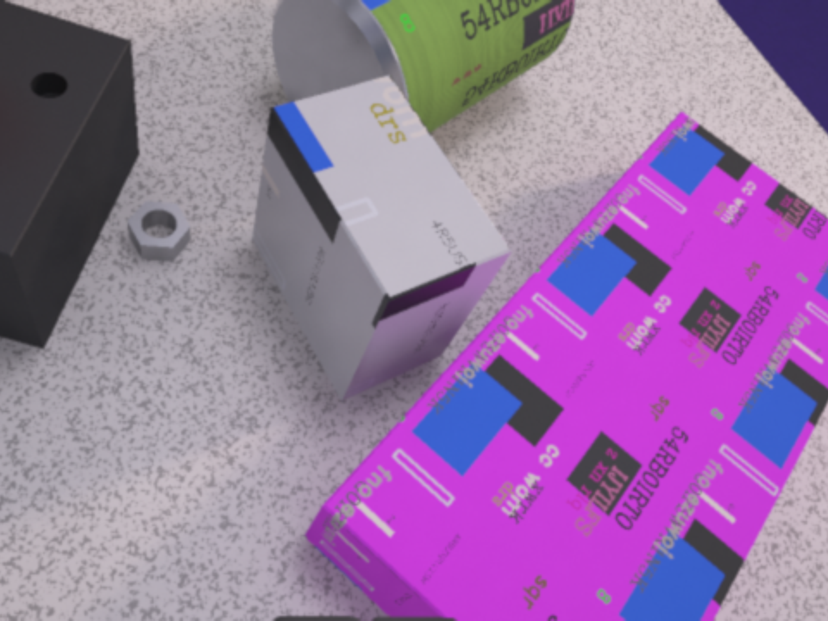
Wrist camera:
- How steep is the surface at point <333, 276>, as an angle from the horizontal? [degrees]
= 90
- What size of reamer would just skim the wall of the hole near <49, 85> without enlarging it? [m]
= 0.01
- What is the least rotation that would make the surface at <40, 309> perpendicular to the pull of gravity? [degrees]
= 90
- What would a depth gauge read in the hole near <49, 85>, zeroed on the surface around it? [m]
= 0.01
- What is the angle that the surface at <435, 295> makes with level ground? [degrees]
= 90
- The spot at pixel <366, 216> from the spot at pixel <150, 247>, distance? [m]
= 0.09
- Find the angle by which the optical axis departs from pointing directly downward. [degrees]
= 32
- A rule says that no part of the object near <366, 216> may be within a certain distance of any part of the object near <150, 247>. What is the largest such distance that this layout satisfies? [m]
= 0.02
